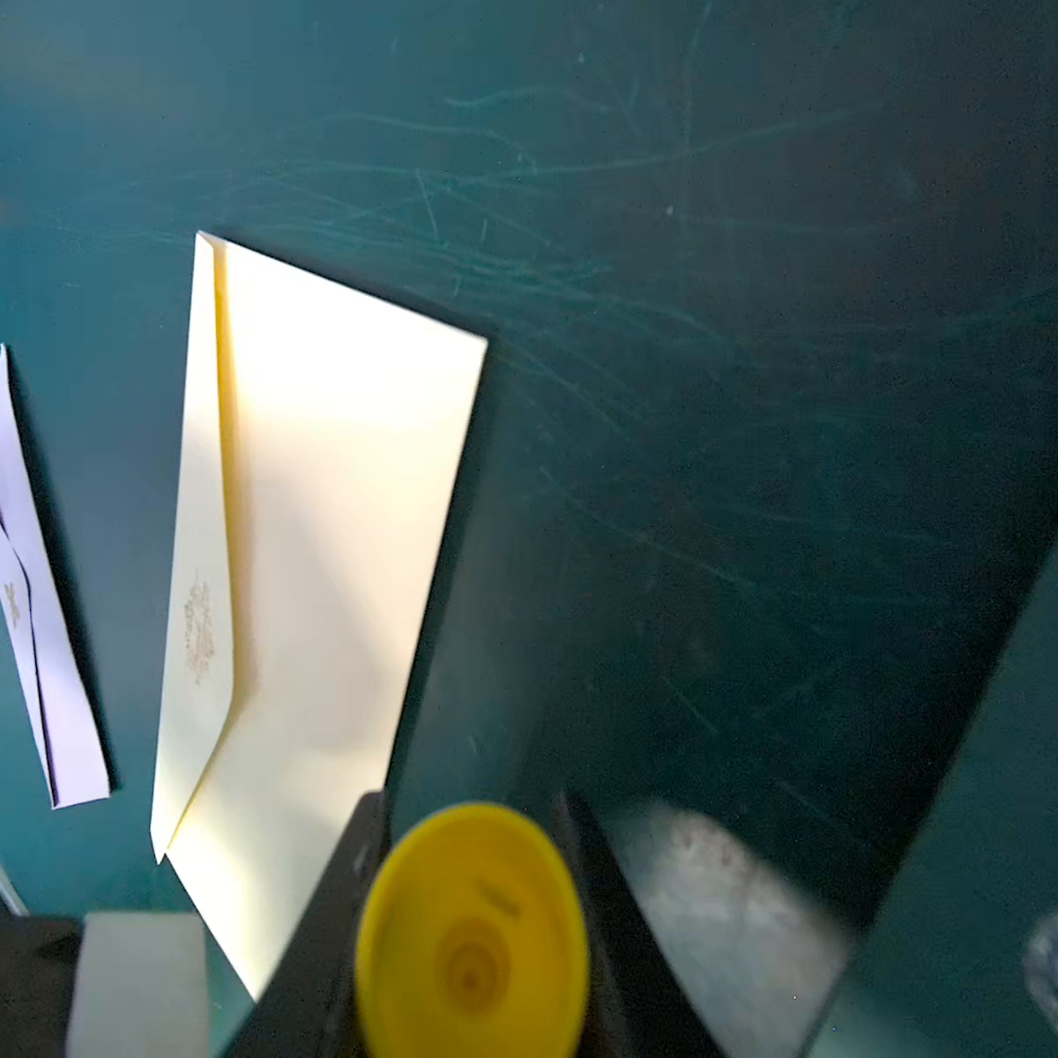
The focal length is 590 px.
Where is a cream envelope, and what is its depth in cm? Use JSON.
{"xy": [331, 383], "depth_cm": 14.3}
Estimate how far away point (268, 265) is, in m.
0.154
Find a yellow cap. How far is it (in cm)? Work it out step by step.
Location: (483, 972)
Edges: (359, 930), (584, 930)
Span in pixels = 584 - 359 = 225 px
Real span ≈ 2.6 cm
Distance from the camera = focal length * real span / span in pixels = 590 * 2.6 / 225 = 6.8 cm
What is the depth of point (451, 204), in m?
0.116
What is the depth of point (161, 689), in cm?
22.7
